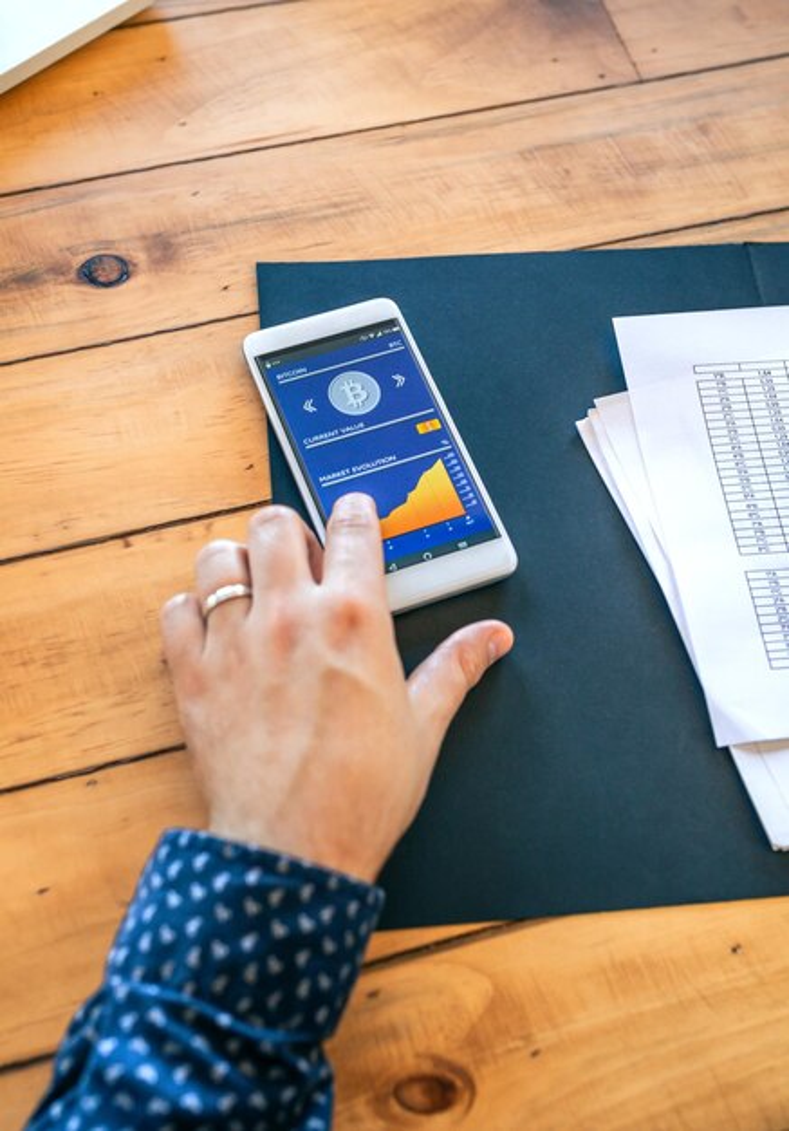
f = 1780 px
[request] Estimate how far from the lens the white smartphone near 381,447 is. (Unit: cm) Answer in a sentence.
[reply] It's 85.0 cm away.
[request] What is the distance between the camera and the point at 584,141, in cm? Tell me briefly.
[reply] Close to 96.0 cm.
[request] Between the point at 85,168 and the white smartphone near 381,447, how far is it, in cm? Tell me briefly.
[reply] Looks like 23.5 cm.
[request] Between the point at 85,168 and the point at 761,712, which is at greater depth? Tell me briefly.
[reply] Looks like the point at 85,168.
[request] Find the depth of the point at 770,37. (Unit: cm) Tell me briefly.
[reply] Around 100.0 cm.
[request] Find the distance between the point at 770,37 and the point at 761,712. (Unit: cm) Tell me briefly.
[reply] Estimated: 41.0 cm.
